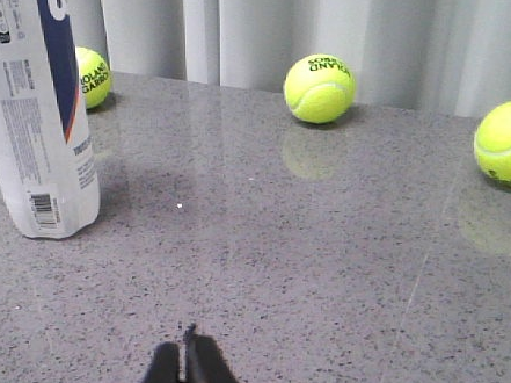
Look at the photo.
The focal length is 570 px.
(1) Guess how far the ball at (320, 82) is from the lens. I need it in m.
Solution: The z-distance from the camera to the ball at (320, 82) is 0.551m.
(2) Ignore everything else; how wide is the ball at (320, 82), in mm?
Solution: From the image, the width of the ball at (320, 82) is estimated at 68mm.
